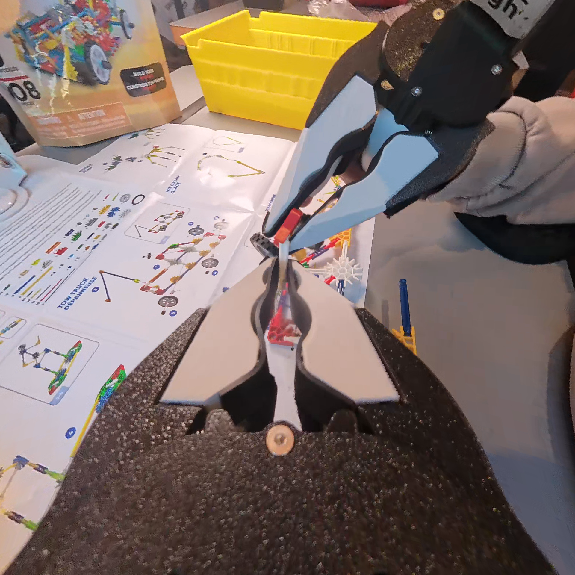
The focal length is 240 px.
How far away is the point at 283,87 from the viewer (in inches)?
14.67

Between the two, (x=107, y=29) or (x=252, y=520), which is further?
(x=107, y=29)

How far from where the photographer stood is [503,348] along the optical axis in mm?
211

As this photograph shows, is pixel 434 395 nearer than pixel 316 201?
Yes

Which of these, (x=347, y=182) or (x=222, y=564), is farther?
(x=347, y=182)

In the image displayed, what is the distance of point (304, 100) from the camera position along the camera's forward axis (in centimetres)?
37.6

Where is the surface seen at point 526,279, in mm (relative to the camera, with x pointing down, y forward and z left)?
(-9, 252, -249)

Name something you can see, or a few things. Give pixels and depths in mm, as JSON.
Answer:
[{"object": "glossy yellow plastic bin", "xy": [258, 84], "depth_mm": 384}, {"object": "white rod", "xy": [282, 253], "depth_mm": 140}, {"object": "instruction sheet", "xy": [124, 249], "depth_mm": 269}]

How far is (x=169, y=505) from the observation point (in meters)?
0.04

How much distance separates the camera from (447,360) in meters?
0.20

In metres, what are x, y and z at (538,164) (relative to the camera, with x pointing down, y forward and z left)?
(-0.107, 0.210, -0.218)

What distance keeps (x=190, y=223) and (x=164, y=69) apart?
1.015 feet

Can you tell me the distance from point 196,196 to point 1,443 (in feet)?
0.94

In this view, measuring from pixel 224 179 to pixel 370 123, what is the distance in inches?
10.00

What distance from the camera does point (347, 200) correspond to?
5.39 inches

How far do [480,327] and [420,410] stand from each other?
0.707 ft

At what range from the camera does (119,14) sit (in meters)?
0.32

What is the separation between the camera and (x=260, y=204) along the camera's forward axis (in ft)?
1.03
